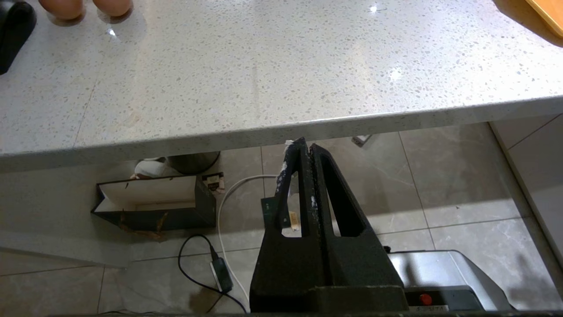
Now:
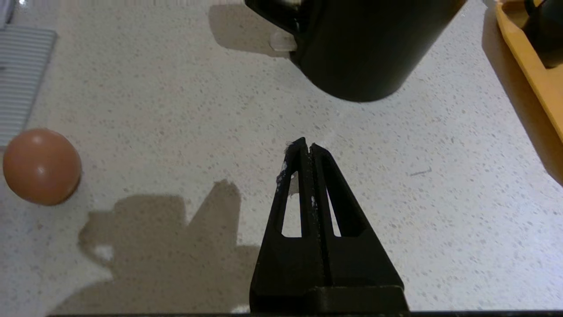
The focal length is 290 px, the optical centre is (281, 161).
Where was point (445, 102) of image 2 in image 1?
out of view
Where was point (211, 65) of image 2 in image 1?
out of view
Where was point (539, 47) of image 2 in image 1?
out of view
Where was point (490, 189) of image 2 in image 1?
[440, 21]
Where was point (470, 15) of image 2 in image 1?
out of view
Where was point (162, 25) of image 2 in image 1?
out of view
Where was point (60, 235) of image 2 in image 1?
[115, 34]
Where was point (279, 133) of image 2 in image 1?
out of view
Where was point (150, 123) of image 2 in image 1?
out of view
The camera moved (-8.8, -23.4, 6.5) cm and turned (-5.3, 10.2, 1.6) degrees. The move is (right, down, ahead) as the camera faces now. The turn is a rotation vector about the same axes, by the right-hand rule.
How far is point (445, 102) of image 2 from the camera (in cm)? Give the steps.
In image 1: out of view, so can't triangulate
Depth by eye ≈ 32.2 cm
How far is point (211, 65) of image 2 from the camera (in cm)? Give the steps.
In image 1: out of view, so can't triangulate
Depth by eye ≈ 29.6 cm
